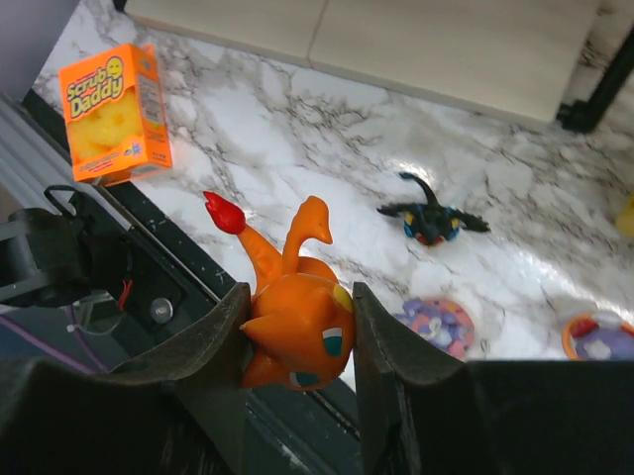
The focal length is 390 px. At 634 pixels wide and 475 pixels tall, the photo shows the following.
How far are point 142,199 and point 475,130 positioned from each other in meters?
0.38

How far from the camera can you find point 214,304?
44.3 centimetres

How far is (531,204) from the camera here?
1.157ft

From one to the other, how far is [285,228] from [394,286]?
0.13 meters

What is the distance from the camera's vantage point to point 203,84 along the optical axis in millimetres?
441

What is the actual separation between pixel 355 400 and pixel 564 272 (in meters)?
0.23

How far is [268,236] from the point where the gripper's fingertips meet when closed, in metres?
0.28

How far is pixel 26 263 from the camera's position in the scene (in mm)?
332

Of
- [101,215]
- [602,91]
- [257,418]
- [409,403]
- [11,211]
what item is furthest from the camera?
[11,211]

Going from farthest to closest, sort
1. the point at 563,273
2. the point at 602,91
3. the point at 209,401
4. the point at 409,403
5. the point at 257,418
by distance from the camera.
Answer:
1. the point at 257,418
2. the point at 563,273
3. the point at 602,91
4. the point at 209,401
5. the point at 409,403

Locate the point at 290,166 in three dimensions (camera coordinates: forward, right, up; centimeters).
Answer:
(41.4, -3.1, 7.7)

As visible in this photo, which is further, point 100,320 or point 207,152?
point 100,320

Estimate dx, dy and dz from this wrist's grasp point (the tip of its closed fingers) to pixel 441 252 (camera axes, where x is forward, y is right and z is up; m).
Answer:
(0.225, 0.123, 0.007)

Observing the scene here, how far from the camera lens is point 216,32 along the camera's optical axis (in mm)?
407

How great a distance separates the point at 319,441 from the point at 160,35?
49.5 cm

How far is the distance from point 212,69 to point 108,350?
36.2cm

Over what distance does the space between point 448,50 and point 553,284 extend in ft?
0.76

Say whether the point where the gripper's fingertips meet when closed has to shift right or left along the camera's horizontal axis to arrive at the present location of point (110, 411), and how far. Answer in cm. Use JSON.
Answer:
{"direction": "left", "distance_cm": 1.9}

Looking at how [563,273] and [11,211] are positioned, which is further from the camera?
[11,211]

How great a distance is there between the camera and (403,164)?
0.38 meters

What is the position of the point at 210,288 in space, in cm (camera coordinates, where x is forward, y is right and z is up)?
(44.4, -12.5, -5.6)

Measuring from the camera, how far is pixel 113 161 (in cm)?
42.5

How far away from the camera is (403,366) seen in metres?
0.07

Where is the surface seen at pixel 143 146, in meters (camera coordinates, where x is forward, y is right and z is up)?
(0.414, -0.189, 0.099)

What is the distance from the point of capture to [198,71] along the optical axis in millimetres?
442

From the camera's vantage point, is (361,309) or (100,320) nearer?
(361,309)

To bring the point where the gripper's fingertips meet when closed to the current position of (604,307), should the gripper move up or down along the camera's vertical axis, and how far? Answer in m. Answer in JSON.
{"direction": "down", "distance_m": 0.040}
